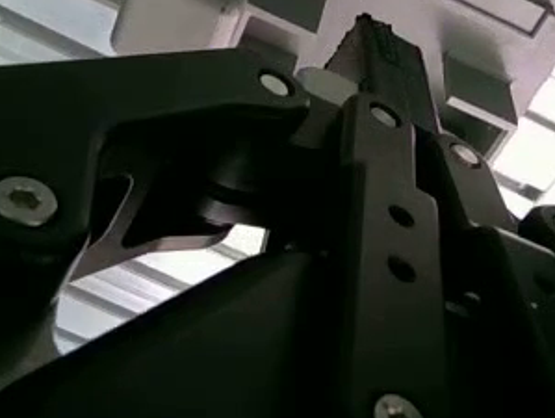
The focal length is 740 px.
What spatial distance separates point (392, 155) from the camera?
109 millimetres

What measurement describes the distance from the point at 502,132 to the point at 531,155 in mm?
63

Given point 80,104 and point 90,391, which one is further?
point 80,104

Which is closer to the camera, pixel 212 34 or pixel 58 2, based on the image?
pixel 212 34

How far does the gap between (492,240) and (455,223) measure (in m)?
0.01

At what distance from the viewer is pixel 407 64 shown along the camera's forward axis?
5.85 inches

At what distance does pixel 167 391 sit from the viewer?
0.223 ft

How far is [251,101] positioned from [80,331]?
407 millimetres

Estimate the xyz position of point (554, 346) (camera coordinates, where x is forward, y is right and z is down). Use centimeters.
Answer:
(8.2, 3.1, 1.5)

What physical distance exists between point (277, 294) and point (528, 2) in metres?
0.26

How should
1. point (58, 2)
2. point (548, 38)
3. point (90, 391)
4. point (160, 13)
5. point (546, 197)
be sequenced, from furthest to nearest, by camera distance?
point (546, 197)
point (58, 2)
point (548, 38)
point (160, 13)
point (90, 391)

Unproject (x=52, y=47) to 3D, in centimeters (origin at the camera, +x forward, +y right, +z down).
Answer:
(36.4, -11.1, -8.0)

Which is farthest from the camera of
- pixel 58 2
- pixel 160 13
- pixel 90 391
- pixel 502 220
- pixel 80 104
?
pixel 58 2

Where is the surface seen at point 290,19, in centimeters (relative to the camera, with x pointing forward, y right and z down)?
(29.0, 0.5, -7.6)

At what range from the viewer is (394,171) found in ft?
0.34

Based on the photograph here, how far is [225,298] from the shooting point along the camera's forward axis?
0.08 meters

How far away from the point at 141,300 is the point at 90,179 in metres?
0.39

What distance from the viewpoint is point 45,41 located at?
0.36m

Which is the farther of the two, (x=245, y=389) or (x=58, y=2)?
(x=58, y=2)

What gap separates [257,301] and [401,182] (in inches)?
1.26

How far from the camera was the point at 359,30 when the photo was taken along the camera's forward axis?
15.5cm

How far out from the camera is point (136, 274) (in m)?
0.45

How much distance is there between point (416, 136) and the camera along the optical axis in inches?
5.05
